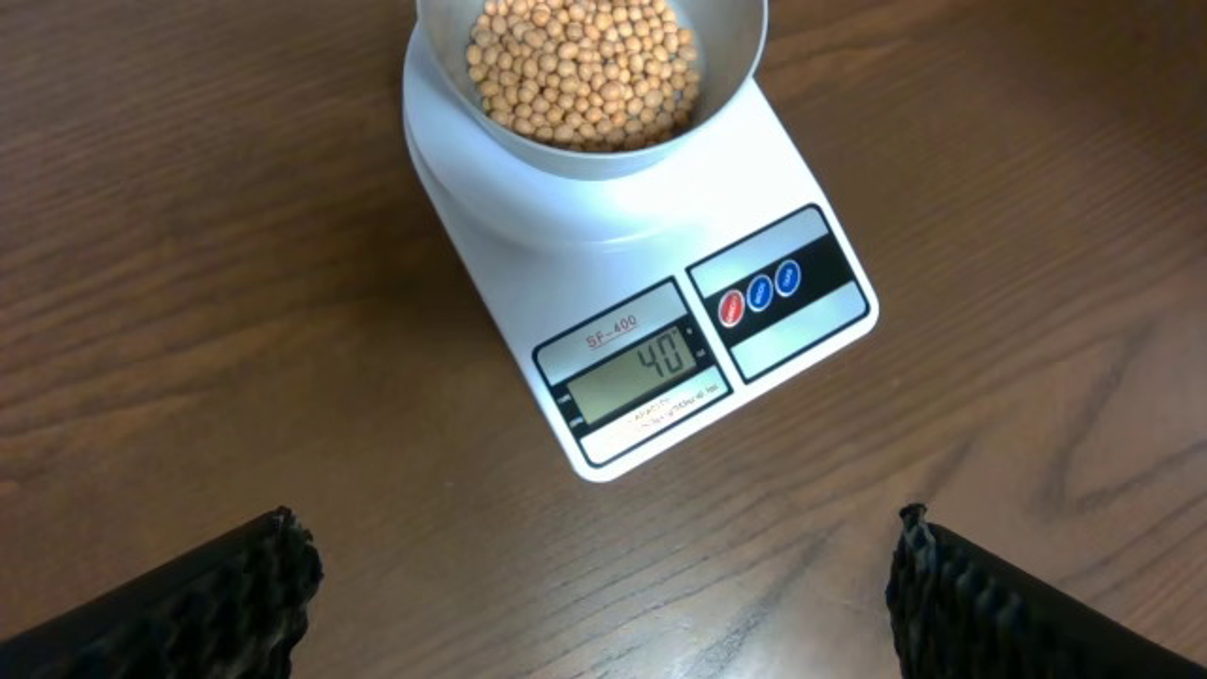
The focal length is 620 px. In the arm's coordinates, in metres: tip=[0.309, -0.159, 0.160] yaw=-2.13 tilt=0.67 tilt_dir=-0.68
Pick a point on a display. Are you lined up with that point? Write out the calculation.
Display: at (661, 361)
Spot straight below the gripper: (570, 501)
Gap right in the picture: about 0.036 m
Gap up in the picture: about 0.057 m
Picture right, in the arm's axes = (cos(yaw), sin(yaw)) = (cos(-2.13), sin(-2.13)) = (-0.531, -0.848)
Picture up, in the arm's axes = (-sin(yaw), cos(yaw)) = (0.848, -0.531)
Move = gap right * picture right + gap up * picture up = 0.036 * (-0.531, -0.848) + 0.057 * (0.848, -0.531) = (0.029, -0.061) m
Goal = tip + move = (0.309, -0.159) + (0.029, -0.061) = (0.338, -0.220) m
Length of the move = sqrt(0.029^2 + (-0.061)^2) = 0.068 m
Lined up (within 0.02 m)? 0.068 >= 0.02, so no
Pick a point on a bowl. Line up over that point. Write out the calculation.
Bowl: at (740, 31)
Spot straight below the gripper: (570, 501)
Gap right in the picture: about 0.057 m
Gap up in the picture: about 0.170 m
Picture right, in the arm's axes = (cos(yaw), sin(yaw)) = (cos(-2.13), sin(-2.13)) = (-0.531, -0.848)
Picture up, in the arm's axes = (-sin(yaw), cos(yaw)) = (0.848, -0.531)
Move = gap right * picture right + gap up * picture up = 0.057 * (-0.531, -0.848) + 0.170 * (0.848, -0.531) = (0.114, -0.139) m
Goal = tip + move = (0.309, -0.159) + (0.114, -0.139) = (0.423, -0.298) m
Length of the move = sqrt(0.114^2 + (-0.139)^2) = 0.180 m
Lined up already (within 0.02 m)? 0.180 >= 0.02, so no
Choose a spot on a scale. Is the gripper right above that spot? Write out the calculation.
Scale: at (672, 283)
Spot straight below the gripper: (570, 501)
Gap right in the picture: about 0.040 m
Gap up in the picture: about 0.089 m
Picture right, in the arm's axes = (cos(yaw), sin(yaw)) = (cos(-2.13), sin(-2.13)) = (-0.531, -0.848)
Picture up, in the arm's axes = (-sin(yaw), cos(yaw)) = (0.848, -0.531)
Move = gap right * picture right + gap up * picture up = 0.040 * (-0.531, -0.848) + 0.089 * (0.848, -0.531) = (0.054, -0.081) m
Goal = tip + move = (0.309, -0.159) + (0.054, -0.081) = (0.363, -0.240) m
Length of the move = sqrt(0.054^2 + (-0.081)^2) = 0.097 m
Lined up (within 0.02 m)? 0.097 >= 0.02, so no
